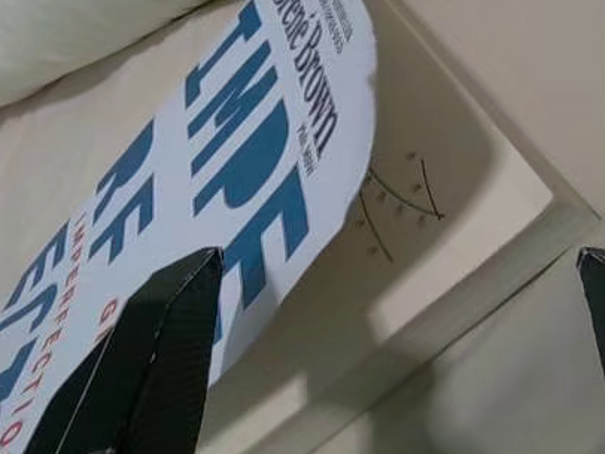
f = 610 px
Given point [416, 234] and point [6, 39], the farther one from the lens is point [6, 39].
In this image, the depth of point [240, 451] is roughly 5.7 inches.
The distance from the camera to point [179, 429] is 3.4 inches.
From the viewpoint of this photo, point [72, 316] is 7.5 inches away.
Of point [522, 334] and point [51, 362], the one sitting further away is point [51, 362].
